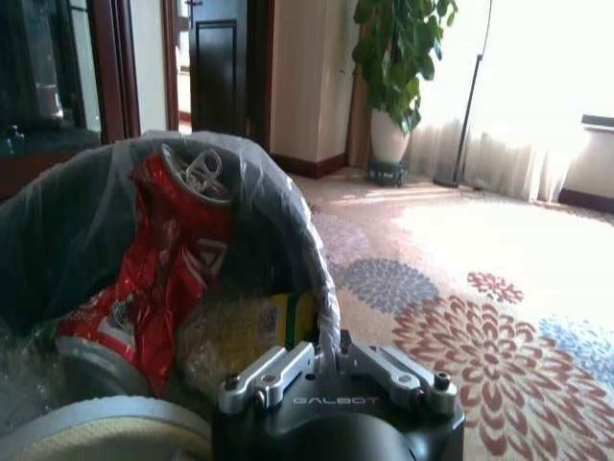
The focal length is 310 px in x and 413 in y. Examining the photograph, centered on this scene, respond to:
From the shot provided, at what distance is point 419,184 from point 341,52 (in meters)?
1.017

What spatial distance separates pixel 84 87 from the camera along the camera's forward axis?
36.03 inches

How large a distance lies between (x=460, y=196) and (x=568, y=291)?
116.2 cm

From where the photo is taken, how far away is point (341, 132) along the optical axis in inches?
106.60

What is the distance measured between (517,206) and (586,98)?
2.522 ft

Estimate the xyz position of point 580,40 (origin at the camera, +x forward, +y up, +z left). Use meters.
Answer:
(2.207, 1.048, -1.941)

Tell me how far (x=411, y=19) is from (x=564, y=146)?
1422mm

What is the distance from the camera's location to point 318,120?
7.681 ft

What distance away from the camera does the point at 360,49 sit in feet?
7.731

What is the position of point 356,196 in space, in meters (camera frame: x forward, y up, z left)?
(2.139, 0.207, -0.323)

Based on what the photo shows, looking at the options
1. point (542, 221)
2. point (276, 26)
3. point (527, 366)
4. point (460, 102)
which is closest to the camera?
point (527, 366)

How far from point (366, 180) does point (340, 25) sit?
35.34 inches

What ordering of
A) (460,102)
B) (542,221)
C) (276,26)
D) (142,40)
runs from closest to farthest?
(142,40)
(542,221)
(276,26)
(460,102)

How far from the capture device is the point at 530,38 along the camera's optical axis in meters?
2.318

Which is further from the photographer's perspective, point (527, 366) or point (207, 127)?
point (207, 127)

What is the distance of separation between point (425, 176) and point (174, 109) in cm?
211.6

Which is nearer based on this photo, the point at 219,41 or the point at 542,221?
the point at 542,221

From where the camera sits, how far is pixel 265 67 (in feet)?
7.791

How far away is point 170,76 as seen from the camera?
1596 mm

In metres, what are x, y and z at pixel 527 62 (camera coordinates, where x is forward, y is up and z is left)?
(2.353, 0.994, -1.664)

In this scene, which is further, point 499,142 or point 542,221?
point 499,142

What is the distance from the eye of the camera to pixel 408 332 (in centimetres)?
98.7

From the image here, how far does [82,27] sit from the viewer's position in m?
0.863
